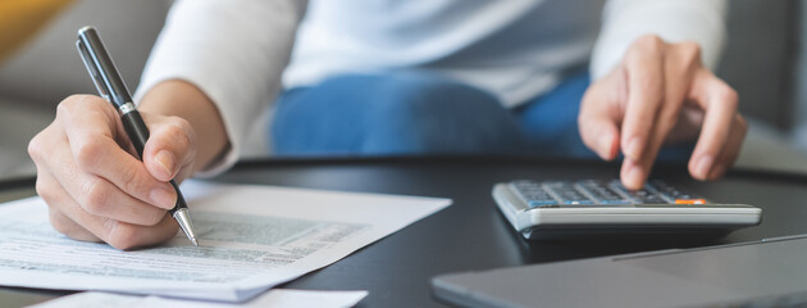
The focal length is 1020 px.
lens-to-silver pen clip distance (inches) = 23.5
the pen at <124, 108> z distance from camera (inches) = 22.3
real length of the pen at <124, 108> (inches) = 5.5
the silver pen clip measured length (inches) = 1.6
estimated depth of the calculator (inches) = 20.9
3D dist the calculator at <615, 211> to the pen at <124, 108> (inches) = 10.7
